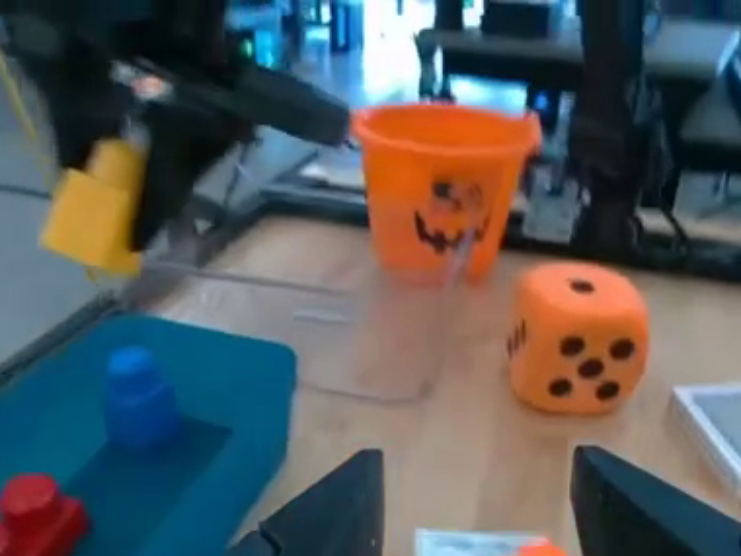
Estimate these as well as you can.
With the gripper at the image centre, which of its sides is more likely to bump the orange dotted die @ (578, 342), left or right?
[A] left
[B] right
Answer:
B
When passing the small blue plastic brick @ (141, 400) over to the orange dotted die @ (578, 342), does the object travel rightward in the photo?
[A] yes
[B] no
Answer:
A
For someone facing the lens head-on, which arm, right or left, would have to reach across their body to touch the small blue plastic brick @ (141, 400)?
[A] right
[B] left
Answer:
B
